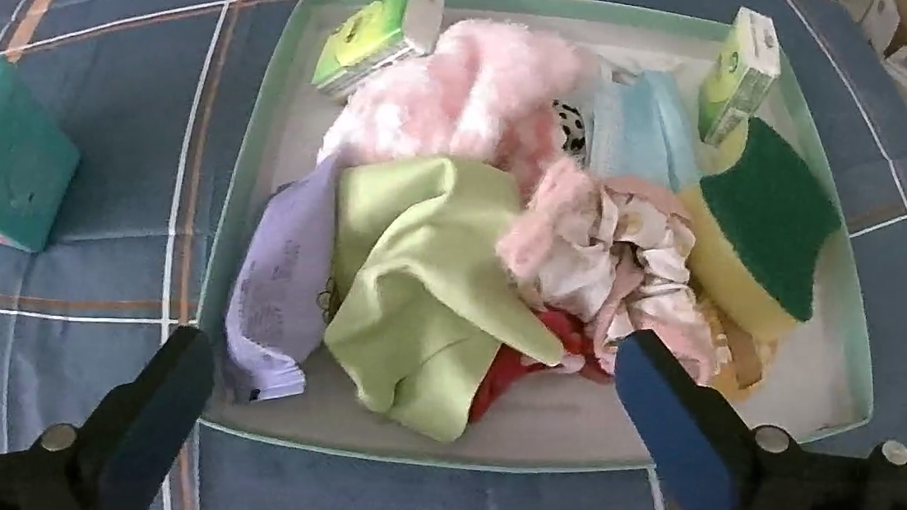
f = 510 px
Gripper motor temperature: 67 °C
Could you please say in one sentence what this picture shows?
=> A shallow open box holding cloths, a sponge and other small items sits on a checked cloth, with two dark gripper fingers in front of it.
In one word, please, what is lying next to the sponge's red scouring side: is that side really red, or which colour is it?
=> Green
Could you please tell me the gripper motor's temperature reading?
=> The gripper motor temperature reads 67 °C.
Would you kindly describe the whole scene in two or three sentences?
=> A pale tray-like box with a light green rim rests on a dark blue cloth with white and orange-brown lines. Inside are soft items in pink, green and purple, along with a sponge, a light blue item and small green-and-white packets. Two dark gripper fingers reach in from the bottom of the view, and part of a teal object shows at the left.
Guess how far the green-and-yellow sponge located at (764, 232) is from the lens. In inches, please.
=> ~6.5 inches
